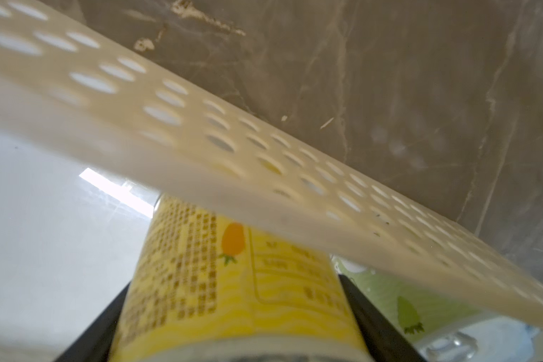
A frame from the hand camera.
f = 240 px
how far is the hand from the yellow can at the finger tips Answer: Approximately 1.9 inches.
